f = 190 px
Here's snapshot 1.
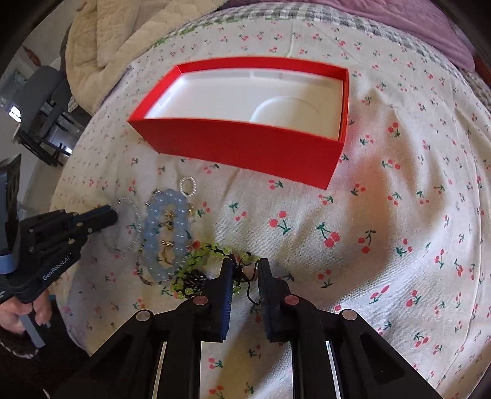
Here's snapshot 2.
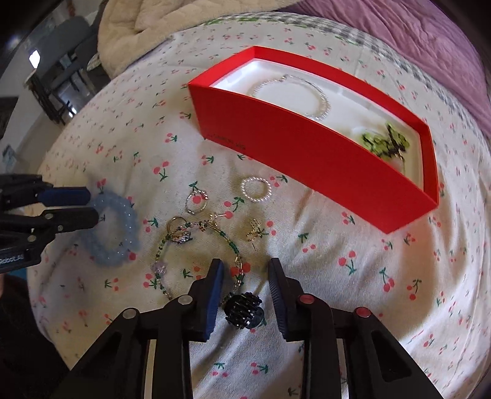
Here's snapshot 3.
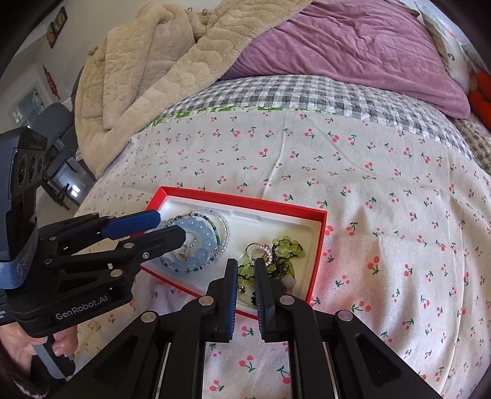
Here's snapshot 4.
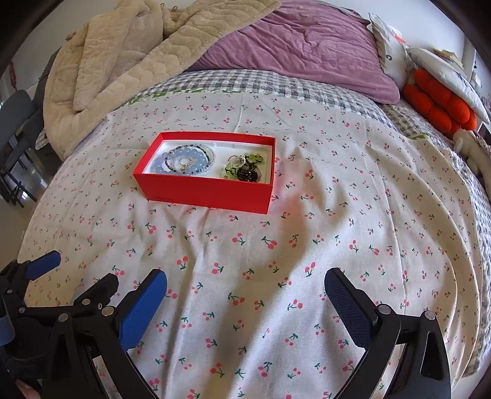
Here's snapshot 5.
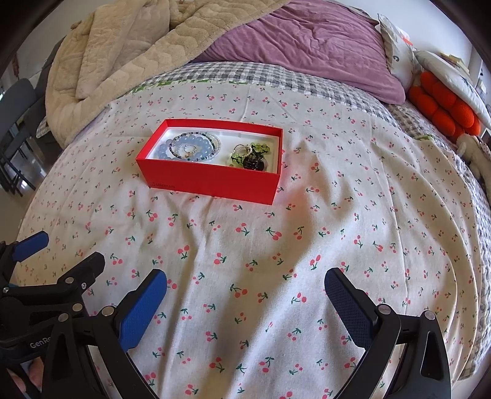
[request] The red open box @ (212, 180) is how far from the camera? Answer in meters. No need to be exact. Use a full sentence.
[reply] The red open box @ (212, 180) is at a depth of 0.21 m.
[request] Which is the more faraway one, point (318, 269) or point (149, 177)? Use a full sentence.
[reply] Between point (318, 269) and point (149, 177), the greater distance from the camera belongs to point (149, 177).
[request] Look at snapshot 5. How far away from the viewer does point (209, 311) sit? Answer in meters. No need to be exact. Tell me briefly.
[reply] Point (209, 311) lies at roughly 0.17 m from the camera.
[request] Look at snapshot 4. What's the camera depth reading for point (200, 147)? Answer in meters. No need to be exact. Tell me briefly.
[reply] From the lens, point (200, 147) is about 0.25 m away.
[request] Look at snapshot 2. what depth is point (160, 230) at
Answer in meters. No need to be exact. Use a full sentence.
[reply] As far as I can tell, point (160, 230) is 0.13 m from the camera.
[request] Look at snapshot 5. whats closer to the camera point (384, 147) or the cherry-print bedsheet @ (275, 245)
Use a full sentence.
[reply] For point (384, 147) versus the cherry-print bedsheet @ (275, 245), closer to the camera is the cherry-print bedsheet @ (275, 245).
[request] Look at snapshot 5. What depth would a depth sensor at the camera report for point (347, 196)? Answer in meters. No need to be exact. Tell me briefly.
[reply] Point (347, 196) has a depth from the camera of 0.23 m.
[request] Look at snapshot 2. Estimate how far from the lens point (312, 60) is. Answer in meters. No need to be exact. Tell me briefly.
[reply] Point (312, 60) appears at a camera distance of 0.12 m.
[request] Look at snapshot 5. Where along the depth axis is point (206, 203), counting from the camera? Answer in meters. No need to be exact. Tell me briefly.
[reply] Point (206, 203) appears at a camera distance of 0.23 m.
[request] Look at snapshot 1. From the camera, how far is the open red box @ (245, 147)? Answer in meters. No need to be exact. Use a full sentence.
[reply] From where the picture was taken, the open red box @ (245, 147) is about 0.12 m away.
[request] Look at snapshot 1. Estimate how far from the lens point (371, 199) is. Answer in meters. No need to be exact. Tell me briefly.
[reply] Along the camera's viewing axis, point (371, 199) is 0.12 m out.
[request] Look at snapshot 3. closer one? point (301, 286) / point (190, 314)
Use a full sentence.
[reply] Between point (301, 286) and point (190, 314), the one closer to the camera is point (190, 314).
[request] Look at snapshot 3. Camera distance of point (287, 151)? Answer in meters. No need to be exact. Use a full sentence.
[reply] Relative to the camera, point (287, 151) sits at a depth of 0.26 m.
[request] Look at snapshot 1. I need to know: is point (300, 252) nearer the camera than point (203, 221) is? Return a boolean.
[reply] true
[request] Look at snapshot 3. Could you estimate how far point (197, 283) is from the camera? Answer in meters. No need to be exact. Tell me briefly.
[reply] Measured from the camera, point (197, 283) is 0.15 m away.
